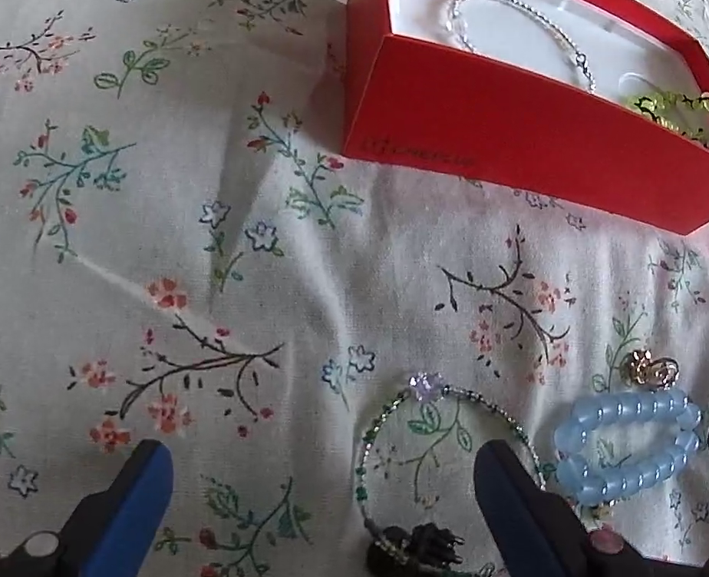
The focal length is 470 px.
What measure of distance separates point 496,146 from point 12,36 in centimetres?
20.8

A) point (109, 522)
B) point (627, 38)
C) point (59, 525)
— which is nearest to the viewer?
point (109, 522)

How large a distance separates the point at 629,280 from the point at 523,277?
0.185ft

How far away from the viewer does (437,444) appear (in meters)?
0.135

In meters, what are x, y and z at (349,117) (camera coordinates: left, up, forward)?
(0.001, 0.057, 0.151)

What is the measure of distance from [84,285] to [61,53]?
0.342 ft

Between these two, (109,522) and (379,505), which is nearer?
(109,522)

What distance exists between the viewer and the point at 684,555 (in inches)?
5.51

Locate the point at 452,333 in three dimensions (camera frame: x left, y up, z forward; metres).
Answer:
(-0.031, -0.014, 0.147)

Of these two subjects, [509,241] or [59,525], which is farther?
[509,241]

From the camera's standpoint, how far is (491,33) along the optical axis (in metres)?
0.153

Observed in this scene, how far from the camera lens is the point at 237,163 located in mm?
143

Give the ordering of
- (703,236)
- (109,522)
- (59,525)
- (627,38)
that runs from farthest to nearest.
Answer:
1. (703,236)
2. (627,38)
3. (59,525)
4. (109,522)

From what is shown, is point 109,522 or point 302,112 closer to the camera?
point 109,522

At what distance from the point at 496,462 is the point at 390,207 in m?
0.088

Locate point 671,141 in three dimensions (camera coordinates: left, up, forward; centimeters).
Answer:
(-11.2, 5.3, 13.3)

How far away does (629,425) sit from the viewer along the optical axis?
154mm

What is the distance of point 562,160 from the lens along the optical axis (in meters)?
0.152

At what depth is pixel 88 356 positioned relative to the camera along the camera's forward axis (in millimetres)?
116

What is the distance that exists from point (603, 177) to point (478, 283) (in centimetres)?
6.8

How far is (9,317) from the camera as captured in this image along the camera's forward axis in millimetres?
114

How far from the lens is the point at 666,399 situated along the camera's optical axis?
159 millimetres

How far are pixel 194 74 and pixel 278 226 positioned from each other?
69mm
